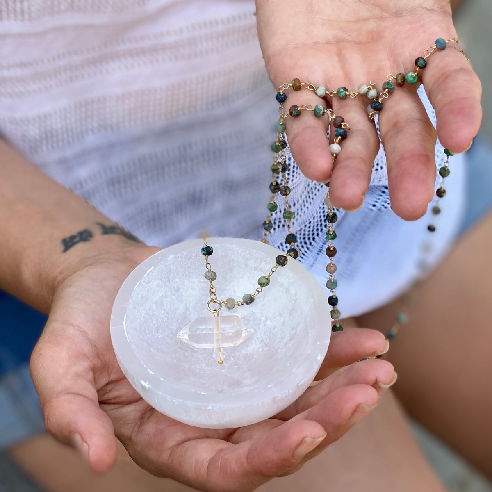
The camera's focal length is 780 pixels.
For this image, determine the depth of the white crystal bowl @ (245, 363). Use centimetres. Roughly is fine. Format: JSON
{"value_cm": 32}
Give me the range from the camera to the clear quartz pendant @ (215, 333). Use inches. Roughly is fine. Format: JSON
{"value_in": 13}
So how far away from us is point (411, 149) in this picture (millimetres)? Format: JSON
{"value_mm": 296}
